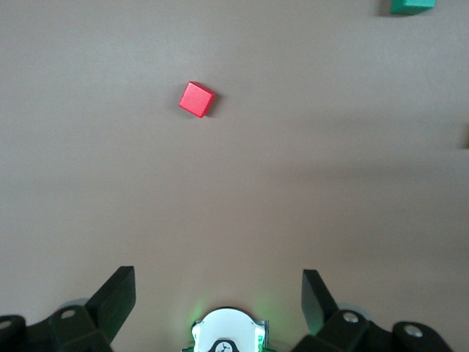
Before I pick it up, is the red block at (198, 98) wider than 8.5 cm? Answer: Nope.
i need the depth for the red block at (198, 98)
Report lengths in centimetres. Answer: 51.5 cm or so.
